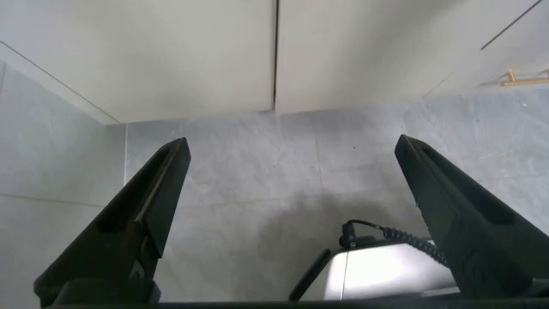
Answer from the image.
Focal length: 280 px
I'd like the distance from the camera to the surface at (361, 257).
Options: 0.51 m | 4.61 m | 2.21 m | 1.06 m
0.51 m

What's the depth of the surface at (280, 284) in this frame?
Options: 1.29 m | 0.71 m
0.71 m

How far into the scene is the grey floor @ (256, 172), counting from the camera?
Options: 0.79 m | 0.35 m | 0.53 m | 0.24 m
0.79 m

